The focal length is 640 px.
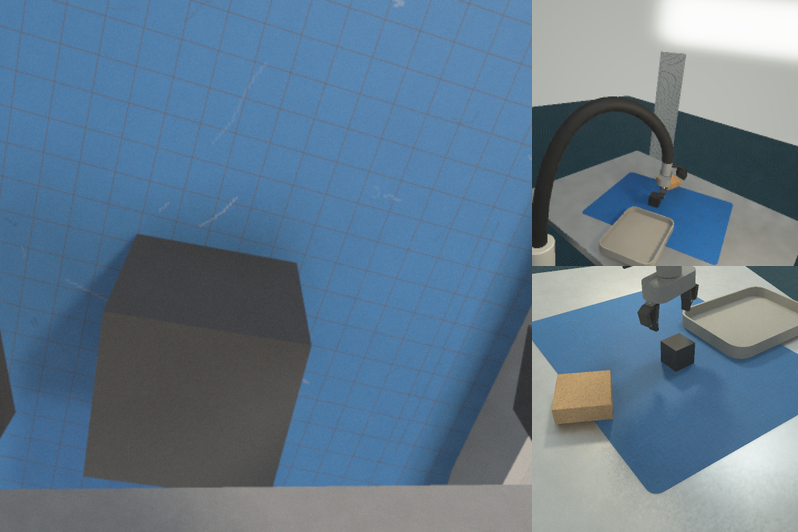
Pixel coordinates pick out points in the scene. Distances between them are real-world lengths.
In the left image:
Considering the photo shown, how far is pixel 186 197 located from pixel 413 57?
6.6 cm

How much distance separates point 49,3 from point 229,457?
0.365 ft

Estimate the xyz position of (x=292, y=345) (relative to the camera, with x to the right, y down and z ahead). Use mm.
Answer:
(6, 17, 134)

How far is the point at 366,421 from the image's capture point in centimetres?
19.7

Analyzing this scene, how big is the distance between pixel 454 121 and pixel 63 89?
96mm

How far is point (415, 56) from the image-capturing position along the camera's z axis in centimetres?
15.3

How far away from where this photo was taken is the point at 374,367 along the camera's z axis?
189 mm

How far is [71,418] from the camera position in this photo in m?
0.193

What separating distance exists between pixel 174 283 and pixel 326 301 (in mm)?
50

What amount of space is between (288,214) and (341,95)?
0.033 meters

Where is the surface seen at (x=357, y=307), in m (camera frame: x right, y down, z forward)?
(0.026, 0.012, 0.180)

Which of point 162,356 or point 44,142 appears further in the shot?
point 44,142

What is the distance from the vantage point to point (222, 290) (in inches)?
5.89

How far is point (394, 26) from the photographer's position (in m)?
0.150

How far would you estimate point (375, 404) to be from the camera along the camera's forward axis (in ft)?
0.637

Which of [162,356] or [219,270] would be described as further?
[219,270]

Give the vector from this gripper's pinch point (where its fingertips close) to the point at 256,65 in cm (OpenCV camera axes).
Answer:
(-0.2, -6.5, 4.9)

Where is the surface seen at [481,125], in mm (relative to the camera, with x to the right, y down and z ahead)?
(54, -35, 160)

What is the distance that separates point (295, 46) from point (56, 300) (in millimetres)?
93

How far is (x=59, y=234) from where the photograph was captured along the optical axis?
16.9 cm

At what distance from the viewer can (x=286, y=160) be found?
0.533 feet

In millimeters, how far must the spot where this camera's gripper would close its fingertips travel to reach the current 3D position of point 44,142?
91
